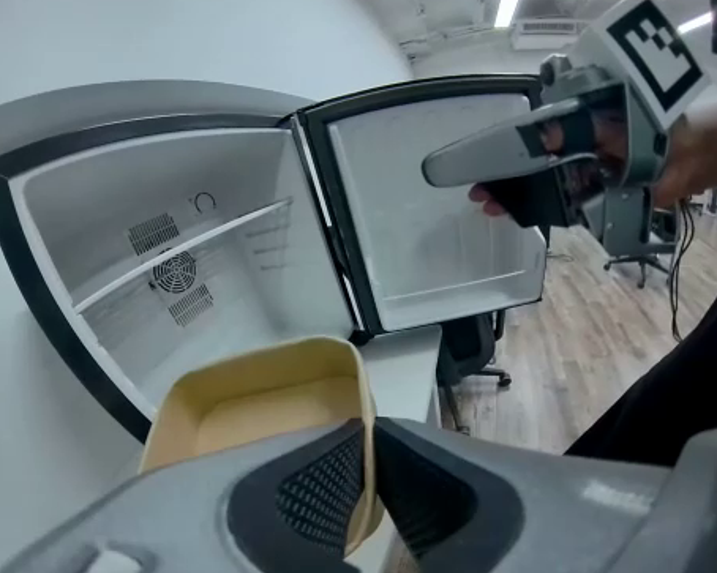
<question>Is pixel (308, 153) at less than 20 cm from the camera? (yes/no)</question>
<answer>no</answer>
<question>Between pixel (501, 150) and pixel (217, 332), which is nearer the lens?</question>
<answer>pixel (501, 150)</answer>
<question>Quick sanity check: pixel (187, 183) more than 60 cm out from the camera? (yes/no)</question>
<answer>no</answer>
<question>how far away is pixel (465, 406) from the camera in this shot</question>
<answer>106.2 cm</answer>
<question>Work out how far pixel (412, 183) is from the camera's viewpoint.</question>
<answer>38.2 cm</answer>
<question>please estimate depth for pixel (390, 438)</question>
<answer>8.5 cm</answer>
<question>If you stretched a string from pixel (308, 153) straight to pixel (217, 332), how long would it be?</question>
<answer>38.3 cm</answer>
